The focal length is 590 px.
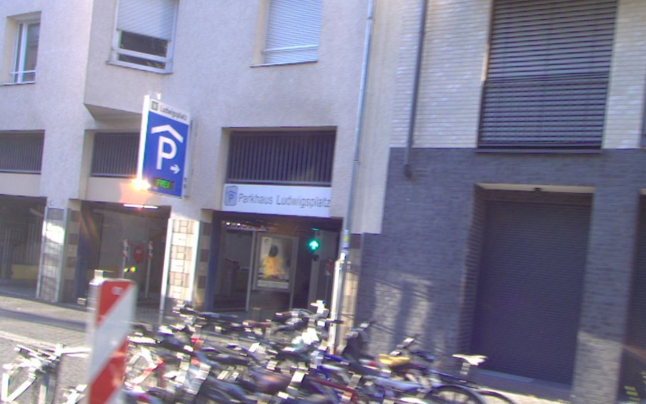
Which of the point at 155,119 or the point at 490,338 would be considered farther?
the point at 155,119

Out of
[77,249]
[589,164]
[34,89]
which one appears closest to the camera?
[589,164]

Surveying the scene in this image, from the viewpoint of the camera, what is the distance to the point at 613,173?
7.66m

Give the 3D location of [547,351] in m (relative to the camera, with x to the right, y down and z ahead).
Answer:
(3.34, 2.12, 8.33)

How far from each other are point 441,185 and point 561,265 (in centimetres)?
213

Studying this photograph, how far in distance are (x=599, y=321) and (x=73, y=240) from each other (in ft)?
37.1

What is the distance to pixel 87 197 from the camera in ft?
45.0

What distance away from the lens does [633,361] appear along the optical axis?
769cm

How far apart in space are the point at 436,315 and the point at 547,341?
1.70m

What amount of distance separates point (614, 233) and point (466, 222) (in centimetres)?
208

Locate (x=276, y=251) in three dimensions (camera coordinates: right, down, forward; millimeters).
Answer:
(-1110, 1173, 14448)

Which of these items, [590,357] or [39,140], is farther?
[39,140]

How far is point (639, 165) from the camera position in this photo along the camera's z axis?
7.48 meters

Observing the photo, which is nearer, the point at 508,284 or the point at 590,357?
the point at 590,357

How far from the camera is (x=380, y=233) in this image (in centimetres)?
948

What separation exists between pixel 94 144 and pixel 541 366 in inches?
418

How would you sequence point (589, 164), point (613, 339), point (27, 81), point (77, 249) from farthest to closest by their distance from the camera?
point (27, 81) → point (77, 249) → point (589, 164) → point (613, 339)

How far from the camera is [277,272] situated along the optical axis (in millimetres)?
14432

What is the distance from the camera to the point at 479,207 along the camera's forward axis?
29.6 feet

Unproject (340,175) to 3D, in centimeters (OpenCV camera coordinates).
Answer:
(32, -41, 1001)

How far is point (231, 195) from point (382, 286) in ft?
12.0

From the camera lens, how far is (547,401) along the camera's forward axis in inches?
298

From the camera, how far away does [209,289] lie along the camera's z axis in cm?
1177
